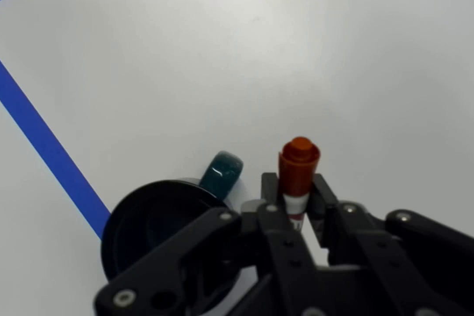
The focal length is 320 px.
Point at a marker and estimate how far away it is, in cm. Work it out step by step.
Pixel: (299, 157)
Edge pixels: (279, 178), (311, 186)
Apparent size = sqrt((311 - 279)^2 + (186 - 178)^2) = 33 px
Actual size: about 1.6 cm
Depth = focal length * actual size / apparent size = 320 * 1.6 / 33 = 15.5 cm
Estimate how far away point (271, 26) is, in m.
0.32
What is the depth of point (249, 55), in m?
0.32
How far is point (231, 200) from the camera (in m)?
0.32
